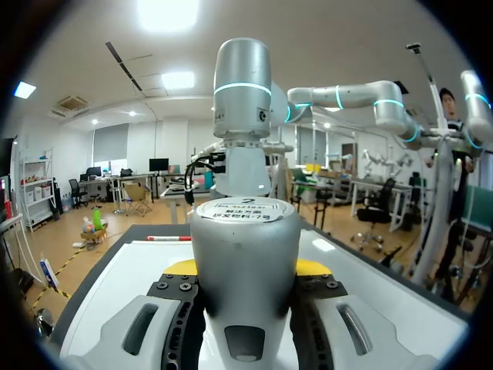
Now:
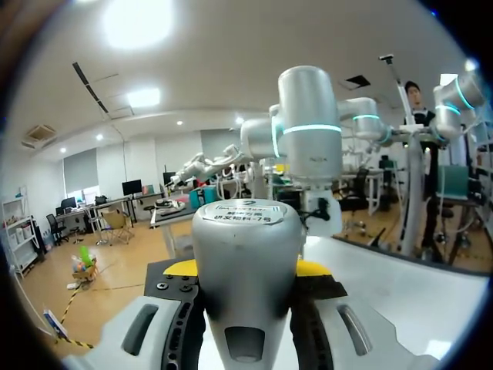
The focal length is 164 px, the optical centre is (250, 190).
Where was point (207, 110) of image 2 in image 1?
hidden
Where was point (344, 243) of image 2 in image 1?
[341, 248]
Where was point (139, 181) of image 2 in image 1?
[166, 160]
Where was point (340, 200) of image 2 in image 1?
[361, 209]
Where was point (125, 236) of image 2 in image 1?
[143, 209]
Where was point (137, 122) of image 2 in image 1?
[171, 103]
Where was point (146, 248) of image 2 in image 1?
[160, 223]
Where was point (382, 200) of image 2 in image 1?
[405, 219]
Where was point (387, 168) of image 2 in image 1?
[417, 186]
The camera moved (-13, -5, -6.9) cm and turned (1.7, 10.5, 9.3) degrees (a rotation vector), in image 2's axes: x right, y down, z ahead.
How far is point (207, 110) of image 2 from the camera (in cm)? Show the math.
Match in image 1: hidden, so can't triangulate
Depth by eye ~ 343.6 cm
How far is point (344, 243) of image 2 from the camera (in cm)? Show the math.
Match in image 1: (341, 248)
Lens distortion: too large to triangulate
Depth by eye ~ 48.7 cm
